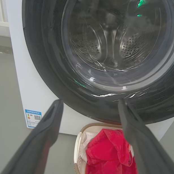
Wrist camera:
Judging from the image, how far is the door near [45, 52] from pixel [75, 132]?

about 37.1 centimeters

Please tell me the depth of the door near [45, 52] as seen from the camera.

about 38.9 centimeters

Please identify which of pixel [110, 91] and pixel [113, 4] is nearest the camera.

pixel [113, 4]

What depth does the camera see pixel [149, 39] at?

about 38.8 centimeters

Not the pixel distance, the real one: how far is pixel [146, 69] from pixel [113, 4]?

about 21.3 centimeters

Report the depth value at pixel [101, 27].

about 39.7 centimeters

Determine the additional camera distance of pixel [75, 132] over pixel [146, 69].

about 18.5 centimeters

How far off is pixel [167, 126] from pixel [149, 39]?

about 34.7 centimeters

